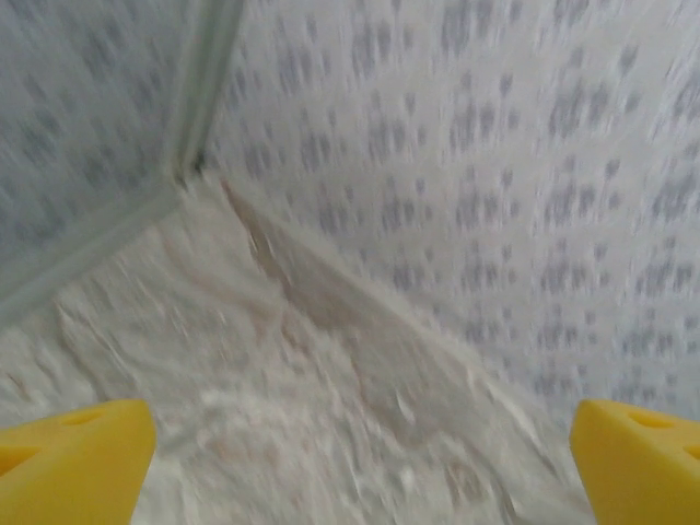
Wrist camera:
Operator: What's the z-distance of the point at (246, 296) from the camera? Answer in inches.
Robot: It's 17.8in away.
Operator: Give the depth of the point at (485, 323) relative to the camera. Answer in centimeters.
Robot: 52.4cm from the camera.
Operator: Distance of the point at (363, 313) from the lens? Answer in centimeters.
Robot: About 51.0cm.
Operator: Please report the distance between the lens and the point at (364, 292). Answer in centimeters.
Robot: Roughly 53.0cm from the viewpoint.
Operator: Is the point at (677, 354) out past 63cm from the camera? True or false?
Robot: false
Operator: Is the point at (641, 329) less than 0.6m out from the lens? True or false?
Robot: true
